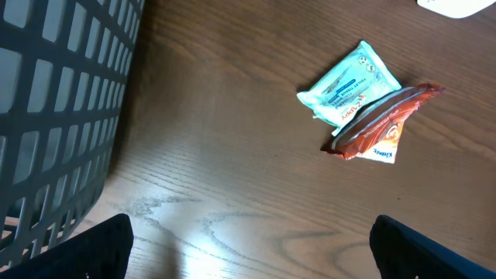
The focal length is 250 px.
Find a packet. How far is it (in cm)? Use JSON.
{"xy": [359, 80], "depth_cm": 33.8}
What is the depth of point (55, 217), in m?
0.183
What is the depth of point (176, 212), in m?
0.351
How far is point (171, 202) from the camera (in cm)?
34.8
